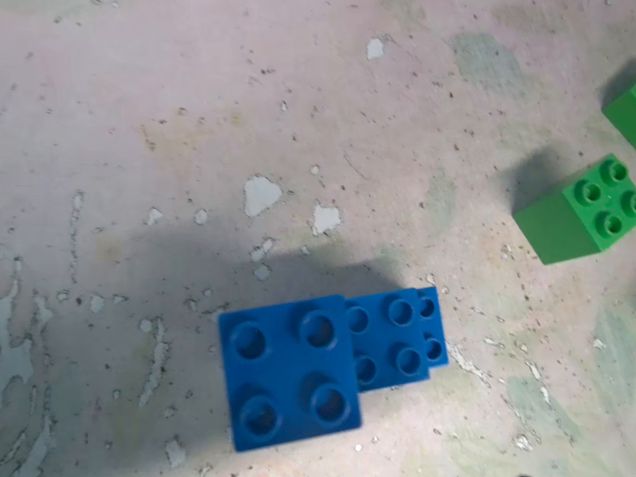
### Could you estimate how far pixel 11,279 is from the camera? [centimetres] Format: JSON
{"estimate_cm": 17.4}

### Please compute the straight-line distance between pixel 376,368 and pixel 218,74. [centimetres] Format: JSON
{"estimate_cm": 15.7}

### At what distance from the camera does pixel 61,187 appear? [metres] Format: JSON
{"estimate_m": 0.182}

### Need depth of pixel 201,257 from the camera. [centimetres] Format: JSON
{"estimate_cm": 17.9}

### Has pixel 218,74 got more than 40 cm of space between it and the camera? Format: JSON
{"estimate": false}

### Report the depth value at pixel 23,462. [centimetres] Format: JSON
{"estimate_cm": 16.0}

